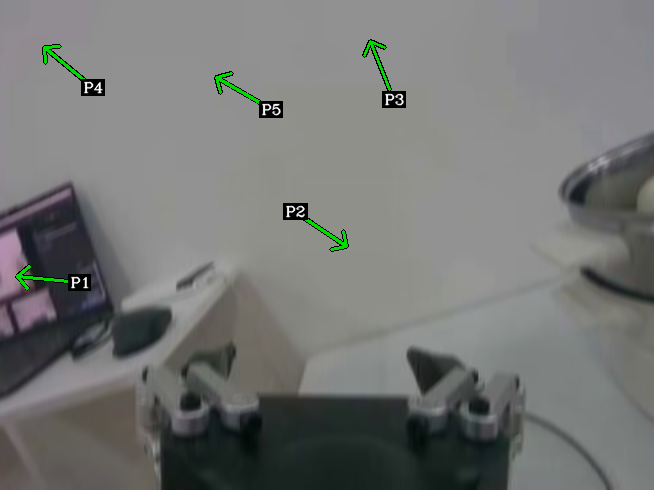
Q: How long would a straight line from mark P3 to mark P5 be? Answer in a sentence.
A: Mark P5 lies at a distance from mark P3 of about 25.4 cm.
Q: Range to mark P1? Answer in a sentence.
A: Along the camera's viewing axis, mark P1 is 82.1 cm out.
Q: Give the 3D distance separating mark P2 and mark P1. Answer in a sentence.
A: The actual distance between mark P2 and mark P1 is close to 64.3 cm.
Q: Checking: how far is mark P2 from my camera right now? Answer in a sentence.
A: Measured from the camera, mark P2 is 75.5 cm away.
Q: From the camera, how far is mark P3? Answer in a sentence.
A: Along the camera's viewing axis, mark P3 is 66.7 cm out.
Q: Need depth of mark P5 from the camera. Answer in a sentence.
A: The camera depth at mark P5 is 71.0 cm.
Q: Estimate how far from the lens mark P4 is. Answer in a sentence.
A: Along the camera's viewing axis, mark P4 is 73.3 cm out.
